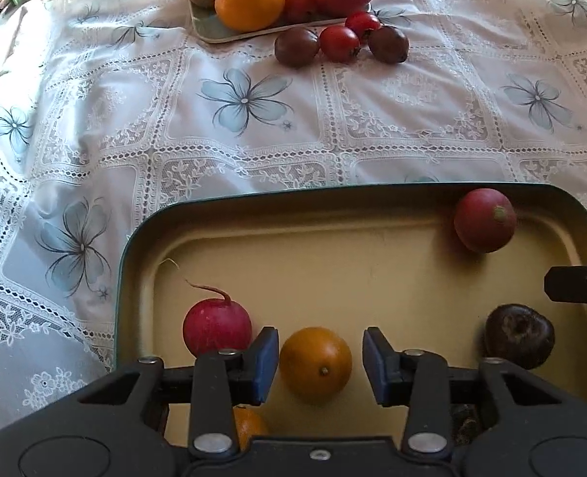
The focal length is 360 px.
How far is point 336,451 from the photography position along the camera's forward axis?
57 millimetres

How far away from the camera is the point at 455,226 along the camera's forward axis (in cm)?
21.0

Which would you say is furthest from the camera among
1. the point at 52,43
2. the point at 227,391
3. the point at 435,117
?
the point at 52,43

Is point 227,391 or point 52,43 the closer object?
point 227,391

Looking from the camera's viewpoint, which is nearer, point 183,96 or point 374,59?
point 183,96

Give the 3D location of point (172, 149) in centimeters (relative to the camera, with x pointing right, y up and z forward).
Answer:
(-8.4, 6.2, 23.8)

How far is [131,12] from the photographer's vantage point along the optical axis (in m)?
0.36

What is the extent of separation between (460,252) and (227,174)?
16.1cm

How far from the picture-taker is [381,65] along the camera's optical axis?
0.29 metres

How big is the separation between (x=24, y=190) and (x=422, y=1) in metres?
0.45

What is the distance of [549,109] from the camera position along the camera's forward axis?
0.26 meters

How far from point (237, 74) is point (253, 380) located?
0.878 ft

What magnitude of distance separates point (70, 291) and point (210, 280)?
11.0cm

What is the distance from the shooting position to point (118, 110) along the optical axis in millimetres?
264

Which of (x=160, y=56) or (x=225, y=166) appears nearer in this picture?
(x=225, y=166)

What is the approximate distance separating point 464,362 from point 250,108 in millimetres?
239

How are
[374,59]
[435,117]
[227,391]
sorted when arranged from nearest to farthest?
[227,391], [435,117], [374,59]

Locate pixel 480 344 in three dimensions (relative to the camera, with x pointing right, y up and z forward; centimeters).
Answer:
(11.3, -6.4, 19.4)

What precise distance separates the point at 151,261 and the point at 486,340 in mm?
209

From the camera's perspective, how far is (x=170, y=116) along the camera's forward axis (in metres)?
0.25

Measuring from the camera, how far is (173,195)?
231mm

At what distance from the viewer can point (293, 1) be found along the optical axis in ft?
1.01

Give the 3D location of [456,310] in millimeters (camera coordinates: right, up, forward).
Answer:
(99, -44, 204)
